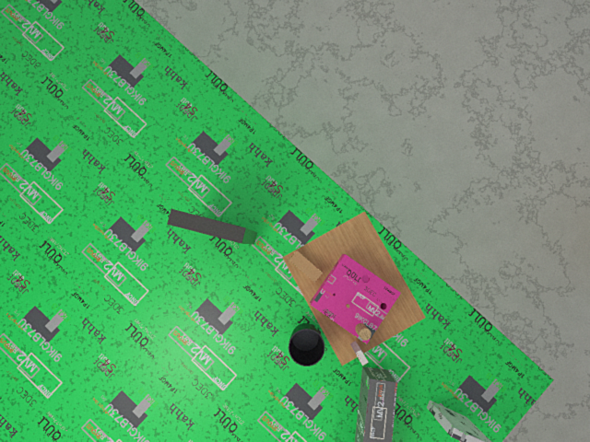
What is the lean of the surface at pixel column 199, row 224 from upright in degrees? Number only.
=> 90
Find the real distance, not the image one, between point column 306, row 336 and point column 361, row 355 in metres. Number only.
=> 0.125
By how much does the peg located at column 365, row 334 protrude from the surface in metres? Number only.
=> 0.046
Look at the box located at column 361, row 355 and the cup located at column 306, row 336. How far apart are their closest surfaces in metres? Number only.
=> 0.061
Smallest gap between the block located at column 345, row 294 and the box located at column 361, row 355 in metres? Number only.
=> 0.012
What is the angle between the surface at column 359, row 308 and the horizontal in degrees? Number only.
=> 0
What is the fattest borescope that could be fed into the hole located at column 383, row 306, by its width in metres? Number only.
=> 0.014
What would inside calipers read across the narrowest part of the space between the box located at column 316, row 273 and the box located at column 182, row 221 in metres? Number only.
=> 0.082
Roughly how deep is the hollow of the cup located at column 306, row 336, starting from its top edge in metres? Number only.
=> 0.077
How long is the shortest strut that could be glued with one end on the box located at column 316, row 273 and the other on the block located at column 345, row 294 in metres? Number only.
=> 0.014
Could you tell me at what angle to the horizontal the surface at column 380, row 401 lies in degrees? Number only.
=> 0
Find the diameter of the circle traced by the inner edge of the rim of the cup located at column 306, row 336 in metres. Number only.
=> 0.067
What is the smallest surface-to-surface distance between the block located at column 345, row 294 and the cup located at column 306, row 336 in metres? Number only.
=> 0.033
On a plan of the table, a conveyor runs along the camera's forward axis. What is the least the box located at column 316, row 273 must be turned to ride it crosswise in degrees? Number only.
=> 41
